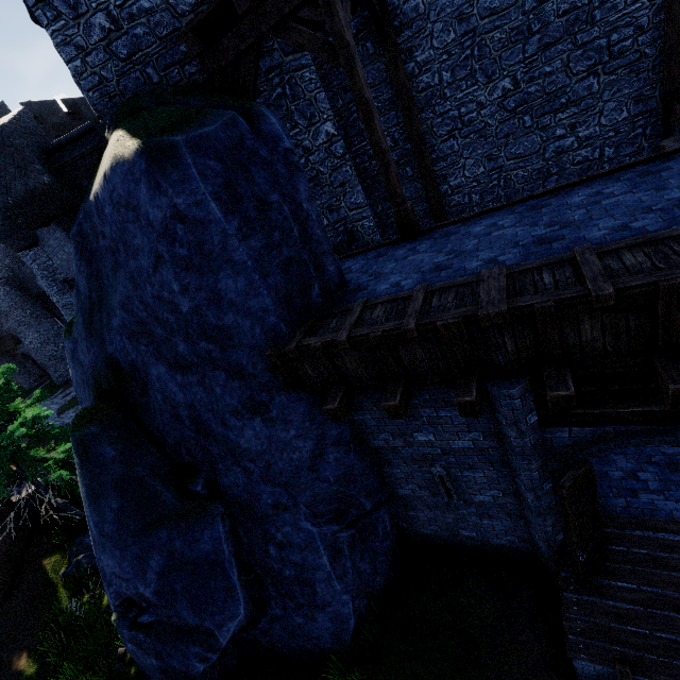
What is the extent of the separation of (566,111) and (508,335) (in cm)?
727

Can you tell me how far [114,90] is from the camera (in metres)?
7.68

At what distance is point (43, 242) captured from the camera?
33.3 feet

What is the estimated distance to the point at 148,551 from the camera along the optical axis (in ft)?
21.9

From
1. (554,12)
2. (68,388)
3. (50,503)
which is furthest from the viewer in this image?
(68,388)

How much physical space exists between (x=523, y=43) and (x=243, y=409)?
32.0ft

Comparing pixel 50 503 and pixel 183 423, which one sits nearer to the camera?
pixel 183 423

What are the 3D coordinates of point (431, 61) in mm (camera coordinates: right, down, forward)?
(2201, -6678, 8141)

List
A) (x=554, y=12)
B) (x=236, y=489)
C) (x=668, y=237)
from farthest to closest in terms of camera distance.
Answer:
(x=554, y=12), (x=236, y=489), (x=668, y=237)

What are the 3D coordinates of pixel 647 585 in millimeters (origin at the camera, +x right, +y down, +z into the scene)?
(4668, 3733, 5160)

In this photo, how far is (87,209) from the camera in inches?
275

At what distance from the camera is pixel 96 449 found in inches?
267

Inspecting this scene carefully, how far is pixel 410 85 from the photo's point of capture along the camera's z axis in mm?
8555

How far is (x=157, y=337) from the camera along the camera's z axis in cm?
645

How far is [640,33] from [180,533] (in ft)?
44.3

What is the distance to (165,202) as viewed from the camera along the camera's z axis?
221 inches

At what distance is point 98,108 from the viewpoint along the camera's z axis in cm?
787

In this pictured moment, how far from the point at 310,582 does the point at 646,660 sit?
5151mm

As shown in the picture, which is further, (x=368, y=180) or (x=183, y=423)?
(x=368, y=180)

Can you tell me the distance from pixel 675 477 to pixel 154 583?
9982 mm

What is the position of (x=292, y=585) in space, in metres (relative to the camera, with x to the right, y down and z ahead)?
(-0.93, 4.84, 6.69)

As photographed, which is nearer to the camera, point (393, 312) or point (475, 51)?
point (393, 312)

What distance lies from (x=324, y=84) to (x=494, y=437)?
968 cm
